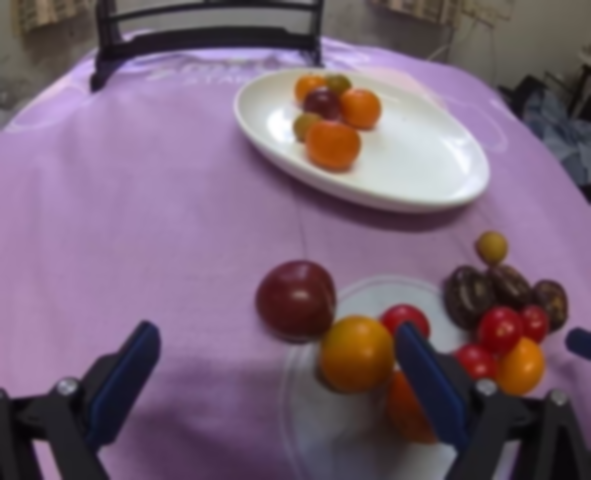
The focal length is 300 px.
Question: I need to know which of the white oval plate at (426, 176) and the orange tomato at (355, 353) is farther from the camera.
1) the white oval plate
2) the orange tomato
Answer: 1

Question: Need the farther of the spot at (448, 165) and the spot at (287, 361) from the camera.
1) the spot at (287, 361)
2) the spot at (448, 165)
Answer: 2

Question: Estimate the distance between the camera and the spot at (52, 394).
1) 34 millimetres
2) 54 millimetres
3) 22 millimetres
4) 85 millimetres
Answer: 2

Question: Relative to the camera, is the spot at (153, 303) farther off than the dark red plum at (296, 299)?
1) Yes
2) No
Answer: 1

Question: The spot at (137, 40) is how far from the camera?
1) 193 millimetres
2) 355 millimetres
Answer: 2

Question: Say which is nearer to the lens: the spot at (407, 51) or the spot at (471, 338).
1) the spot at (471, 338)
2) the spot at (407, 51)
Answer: 1

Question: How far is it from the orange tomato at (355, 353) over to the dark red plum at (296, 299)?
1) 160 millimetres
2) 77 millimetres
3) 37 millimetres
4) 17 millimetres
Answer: 3

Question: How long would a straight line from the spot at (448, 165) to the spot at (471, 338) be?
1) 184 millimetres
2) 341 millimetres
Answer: 1

